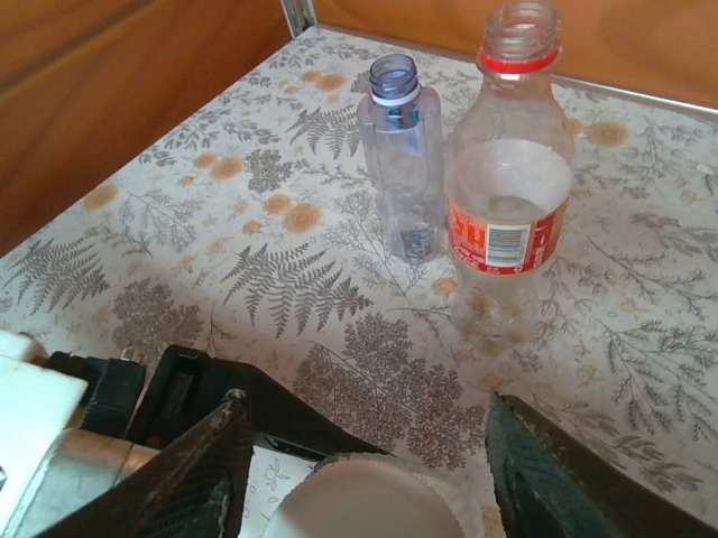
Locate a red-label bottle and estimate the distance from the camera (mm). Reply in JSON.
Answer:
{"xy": [507, 191], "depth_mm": 202}

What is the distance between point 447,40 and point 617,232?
1.320 ft

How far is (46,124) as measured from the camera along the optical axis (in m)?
0.562

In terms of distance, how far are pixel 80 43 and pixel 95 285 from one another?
326mm

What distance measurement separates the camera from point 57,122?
1.872 ft

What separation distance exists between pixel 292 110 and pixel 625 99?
0.402 metres

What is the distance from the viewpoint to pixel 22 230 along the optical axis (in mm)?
595

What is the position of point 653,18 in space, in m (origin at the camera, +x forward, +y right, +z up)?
(0.450, 0.305, 0.265)

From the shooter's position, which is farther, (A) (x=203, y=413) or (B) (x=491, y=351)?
(B) (x=491, y=351)

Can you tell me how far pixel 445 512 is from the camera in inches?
3.07

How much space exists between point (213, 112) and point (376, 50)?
253 mm

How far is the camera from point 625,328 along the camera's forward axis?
329 millimetres

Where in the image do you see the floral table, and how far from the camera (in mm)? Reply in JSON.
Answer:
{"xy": [224, 224], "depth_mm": 484}

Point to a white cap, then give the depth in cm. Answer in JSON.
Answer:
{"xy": [370, 499], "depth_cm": 7.8}

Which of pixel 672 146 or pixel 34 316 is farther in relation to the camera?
pixel 34 316

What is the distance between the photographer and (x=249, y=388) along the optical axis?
6.27 inches

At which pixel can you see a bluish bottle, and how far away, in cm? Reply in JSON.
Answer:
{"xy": [402, 168], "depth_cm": 30.5}

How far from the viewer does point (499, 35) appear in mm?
162

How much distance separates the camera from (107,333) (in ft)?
1.402

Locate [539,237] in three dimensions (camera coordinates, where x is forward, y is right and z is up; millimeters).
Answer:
(218, 89, 18)

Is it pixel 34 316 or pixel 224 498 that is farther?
pixel 34 316
